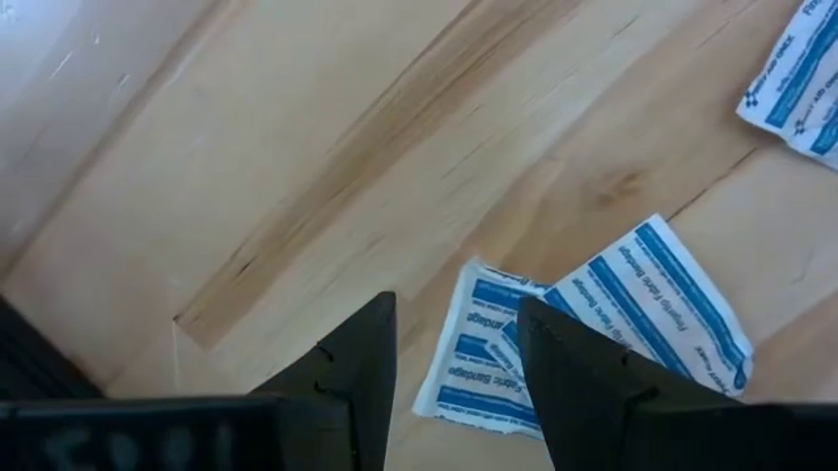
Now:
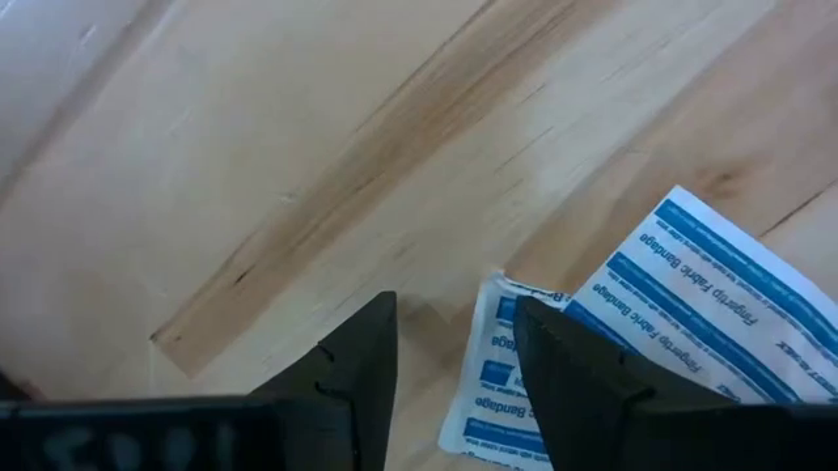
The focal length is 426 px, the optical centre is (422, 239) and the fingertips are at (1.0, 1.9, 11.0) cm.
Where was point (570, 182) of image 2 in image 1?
[503, 186]
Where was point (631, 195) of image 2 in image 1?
[553, 196]
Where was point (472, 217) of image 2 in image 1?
[427, 214]
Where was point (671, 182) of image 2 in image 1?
[582, 184]
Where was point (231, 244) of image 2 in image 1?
[235, 242]
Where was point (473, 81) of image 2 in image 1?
[422, 108]
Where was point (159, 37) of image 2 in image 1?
[179, 77]
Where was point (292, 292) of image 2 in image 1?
[286, 278]
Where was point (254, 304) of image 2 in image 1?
[256, 289]
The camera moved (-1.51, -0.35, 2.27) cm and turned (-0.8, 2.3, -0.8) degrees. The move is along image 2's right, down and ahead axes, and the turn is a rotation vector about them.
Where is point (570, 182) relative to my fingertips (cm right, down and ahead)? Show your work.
Same point in image 1: (503, 186)
Lens distortion: small
With the camera's turn undone = (503, 186) rotated by (0.8, -2.3, 0.8) degrees = (486, 181)
Shift in x = 486 - 570 = -84 px
Pixels from centre = 486 - 422 = 64 px
Depth = (focal length * move right - pixels from centre * move ahead) / shift = (426 * (-1.51) - 64 * 2.27) / (-84) = (-643.26 - 145.28) / (-84) = -788.54 / (-84) = 9.4 cm
Right of the camera = (x - centre x) * depth / focal length = (570 - 422) * 9.4 / 426 = 3.3 cm
Down from the camera = (y - centre y) * depth / focal length = (182 - 239) * 9.4 / 426 = -1.3 cm
Offset = (right, down, depth) - fingertips = (3.3, -1.3, 9.4) - (1.0, 1.9, 11.0) = (2.3, -3.2, -1.6) cm
Would closing now pinch that exact spot? no
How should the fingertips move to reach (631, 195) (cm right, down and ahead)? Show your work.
Same point in image 1: (553, 196)
Lens distortion: small
With the camera's turn undone = (553, 196) rotated by (0.8, -2.3, 0.8) degrees = (535, 192)
Shift in x = 535 - 631 = -96 px
Pixels from centre = 535 - 422 = 113 px
Depth = (focal length * move right - pixels from centre * move ahead) / shift = (426 * (-1.51) - 113 * 2.27) / (-96) = (-643.26 - 256.51) / (-96) = -899.77 / (-96) = 9.4 cm
Right of the camera = (x - centre x) * depth / focal length = (631 - 422) * 9.4 / 426 = 4.6 cm
Down from the camera = (y - centre y) * depth / focal length = (195 - 239) * 9.4 / 426 = -1.0 cm
Offset = (right, down, depth) - fingertips = (4.6, -1.0, 9.4) - (1.0, 1.9, 11.0) = (3.6, -2.9, -1.6) cm
Would closing now pinch that exact spot? no
